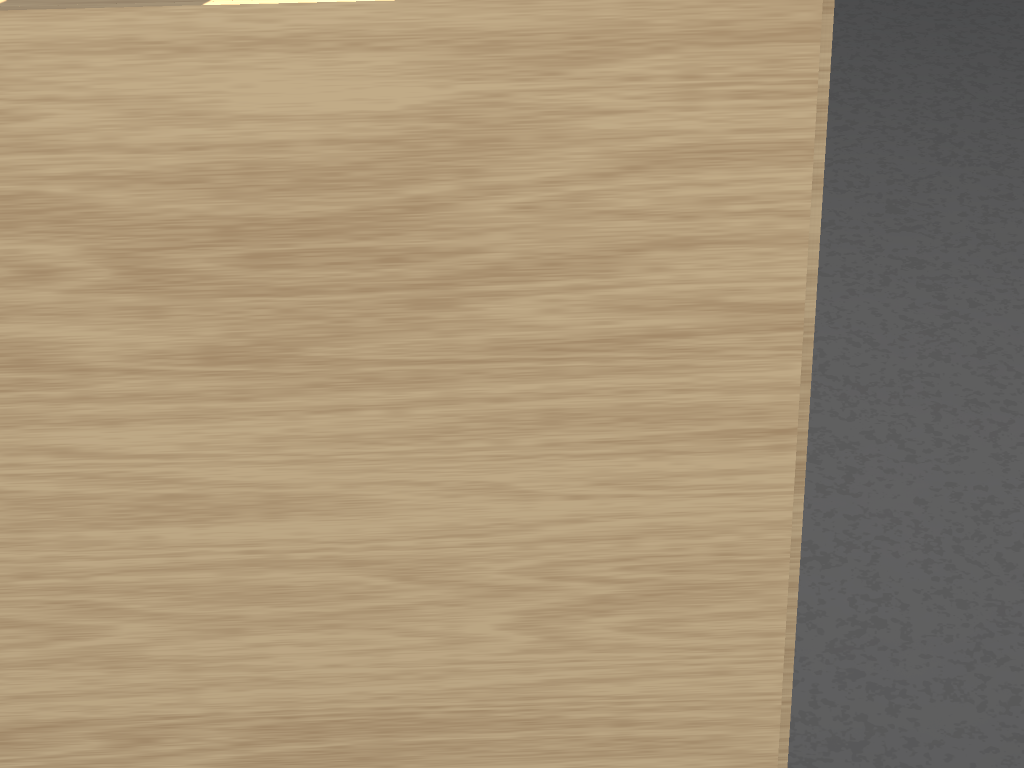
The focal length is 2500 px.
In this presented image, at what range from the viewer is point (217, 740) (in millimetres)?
1240

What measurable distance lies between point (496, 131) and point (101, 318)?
19.7 cm

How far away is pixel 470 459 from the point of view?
116.1 cm

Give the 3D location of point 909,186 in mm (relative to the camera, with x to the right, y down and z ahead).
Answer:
(359, -178, 2261)

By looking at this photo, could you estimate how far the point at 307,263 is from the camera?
1.104m

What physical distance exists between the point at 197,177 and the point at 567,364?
7.42 inches

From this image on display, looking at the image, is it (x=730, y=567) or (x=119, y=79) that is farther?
(x=730, y=567)

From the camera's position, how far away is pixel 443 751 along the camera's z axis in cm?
125.0

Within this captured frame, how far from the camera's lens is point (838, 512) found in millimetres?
1814

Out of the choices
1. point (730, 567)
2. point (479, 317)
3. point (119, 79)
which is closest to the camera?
point (119, 79)

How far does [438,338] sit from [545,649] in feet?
0.601

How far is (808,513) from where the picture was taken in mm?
1813

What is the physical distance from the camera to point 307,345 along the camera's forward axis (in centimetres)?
112.5

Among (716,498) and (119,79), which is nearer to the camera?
(119,79)

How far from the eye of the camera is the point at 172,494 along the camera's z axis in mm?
1163

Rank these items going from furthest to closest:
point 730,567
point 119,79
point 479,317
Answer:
point 730,567 → point 479,317 → point 119,79

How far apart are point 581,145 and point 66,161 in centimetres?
22.1

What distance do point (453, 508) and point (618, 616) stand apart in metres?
0.103

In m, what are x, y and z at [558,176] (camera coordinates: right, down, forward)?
(0.020, -0.090, 1.087)

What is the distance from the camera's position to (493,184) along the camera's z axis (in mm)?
1088

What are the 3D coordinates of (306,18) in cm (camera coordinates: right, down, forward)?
(-8.6, -15.2, 104.4)

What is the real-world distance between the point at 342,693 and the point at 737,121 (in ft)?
1.161
